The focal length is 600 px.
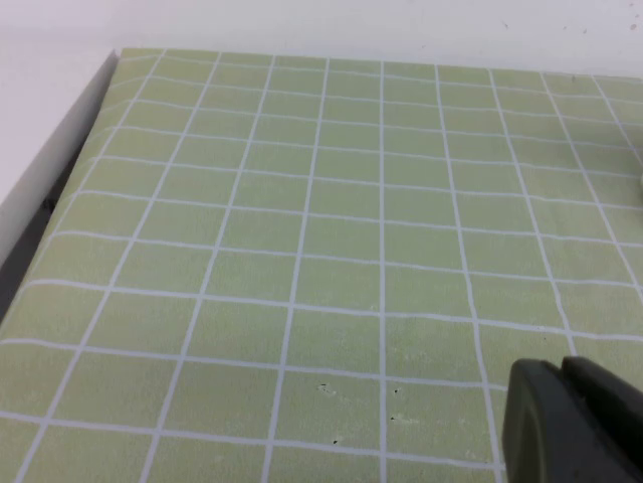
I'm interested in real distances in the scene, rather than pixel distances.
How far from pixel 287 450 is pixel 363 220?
158 mm

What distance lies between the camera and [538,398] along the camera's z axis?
0.09m

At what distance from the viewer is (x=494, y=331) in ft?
1.02

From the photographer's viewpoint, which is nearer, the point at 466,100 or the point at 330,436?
the point at 330,436

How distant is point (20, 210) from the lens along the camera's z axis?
0.39 metres

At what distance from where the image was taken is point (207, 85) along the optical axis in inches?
18.93

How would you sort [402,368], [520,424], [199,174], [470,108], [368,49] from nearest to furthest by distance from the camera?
1. [520,424]
2. [402,368]
3. [199,174]
4. [470,108]
5. [368,49]

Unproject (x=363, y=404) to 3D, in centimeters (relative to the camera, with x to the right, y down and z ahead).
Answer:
(2.1, 7.0, 27.4)

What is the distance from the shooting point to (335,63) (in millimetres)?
520

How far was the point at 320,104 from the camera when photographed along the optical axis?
0.47 meters

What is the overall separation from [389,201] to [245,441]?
18.5 cm

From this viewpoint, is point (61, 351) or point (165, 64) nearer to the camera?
point (61, 351)

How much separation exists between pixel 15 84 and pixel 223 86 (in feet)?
0.52

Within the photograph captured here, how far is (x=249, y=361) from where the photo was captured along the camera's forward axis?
0.29 m

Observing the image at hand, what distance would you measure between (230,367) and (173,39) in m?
0.35

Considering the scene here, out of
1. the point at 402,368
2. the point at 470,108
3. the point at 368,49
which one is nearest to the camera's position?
the point at 402,368

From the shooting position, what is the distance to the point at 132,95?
1.527ft

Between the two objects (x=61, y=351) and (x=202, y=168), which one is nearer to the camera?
(x=61, y=351)

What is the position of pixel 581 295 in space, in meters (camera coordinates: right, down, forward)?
(0.143, 0.025, 0.333)

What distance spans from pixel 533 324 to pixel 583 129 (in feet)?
0.71

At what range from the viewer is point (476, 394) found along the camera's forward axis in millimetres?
281

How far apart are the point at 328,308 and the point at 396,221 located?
8.4 centimetres

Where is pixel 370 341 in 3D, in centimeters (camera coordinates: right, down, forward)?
(2.6, 4.6, 30.0)
